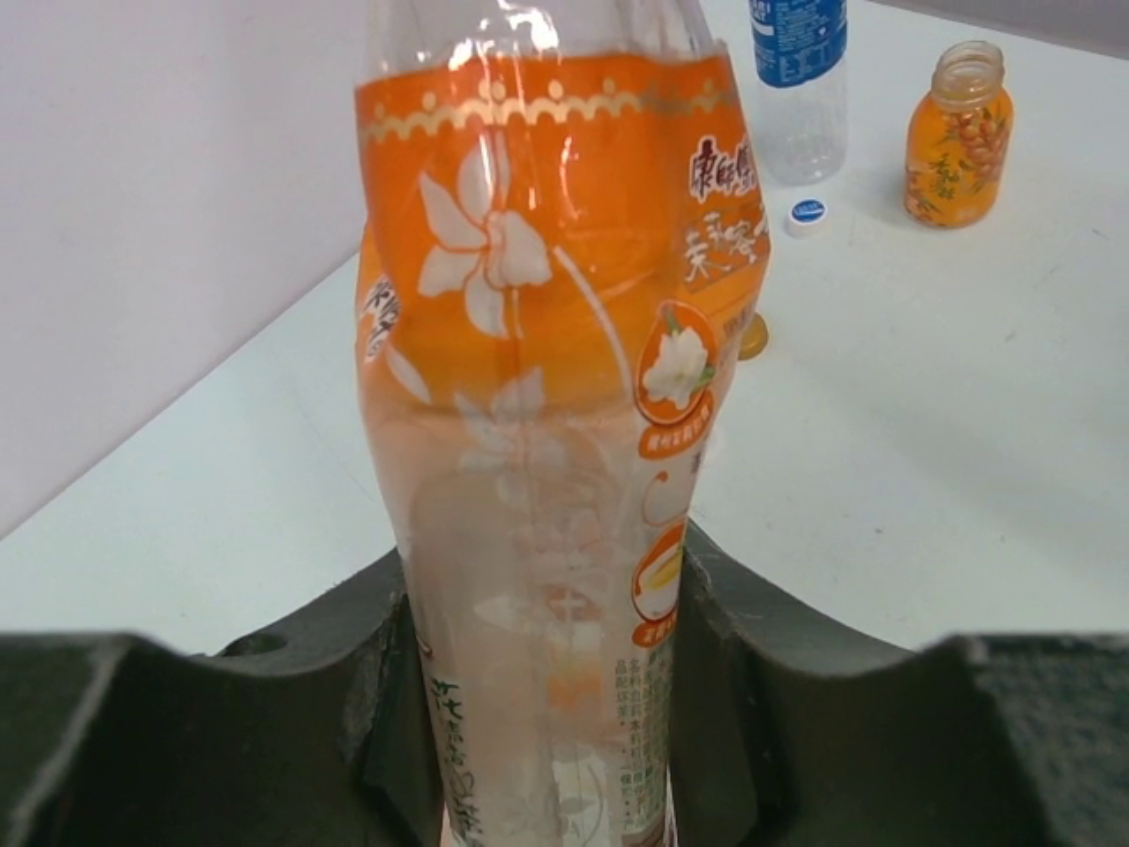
**Hey, can you tell me if the small orange bottle at pixel (x=962, y=122) is wider than 15 cm? Write 1 for yes and 0 for no.**
0

**In camera terms, the target is the blue label at pixel (x=798, y=34): what left/right, up/down and forward/back move should the small orange bottle at pixel (x=962, y=122) make to get there? Measure in cm. Use signs: + is right and up and forward.**
[-9.7, 7.2, 2.7]

